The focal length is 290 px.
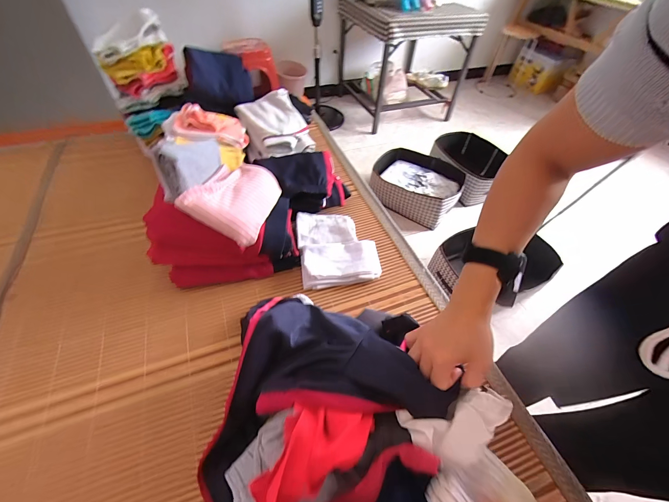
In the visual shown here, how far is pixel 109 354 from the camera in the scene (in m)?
0.55

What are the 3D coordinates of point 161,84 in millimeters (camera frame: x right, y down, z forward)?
(-527, -509, 881)

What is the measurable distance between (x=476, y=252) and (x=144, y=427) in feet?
1.89

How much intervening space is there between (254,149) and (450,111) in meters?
1.98

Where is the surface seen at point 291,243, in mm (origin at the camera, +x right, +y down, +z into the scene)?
(-95, -17, 629)

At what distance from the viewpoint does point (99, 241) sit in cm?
72.6

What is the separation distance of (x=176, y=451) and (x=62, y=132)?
140.8cm

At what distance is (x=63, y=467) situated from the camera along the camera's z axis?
438 mm

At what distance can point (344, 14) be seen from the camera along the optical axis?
198.5cm

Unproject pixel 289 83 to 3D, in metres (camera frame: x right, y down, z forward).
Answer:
(-0.353, -1.297, 2.239)

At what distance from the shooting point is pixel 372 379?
342 mm

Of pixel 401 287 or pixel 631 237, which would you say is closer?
pixel 401 287

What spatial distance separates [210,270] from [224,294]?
60mm

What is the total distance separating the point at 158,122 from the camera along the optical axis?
2.933 ft

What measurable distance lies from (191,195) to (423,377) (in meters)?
0.49

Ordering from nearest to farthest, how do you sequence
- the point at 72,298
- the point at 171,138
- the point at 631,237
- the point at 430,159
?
the point at 72,298, the point at 171,138, the point at 631,237, the point at 430,159

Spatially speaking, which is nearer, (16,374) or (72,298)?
(16,374)

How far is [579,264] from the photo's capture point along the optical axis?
1112 mm

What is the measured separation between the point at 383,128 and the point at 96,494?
7.392 ft

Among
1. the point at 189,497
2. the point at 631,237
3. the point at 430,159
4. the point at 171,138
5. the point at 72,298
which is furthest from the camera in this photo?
the point at 430,159

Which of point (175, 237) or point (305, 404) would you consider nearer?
point (305, 404)

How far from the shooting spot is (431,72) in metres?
2.27

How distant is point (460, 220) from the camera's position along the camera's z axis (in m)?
1.54
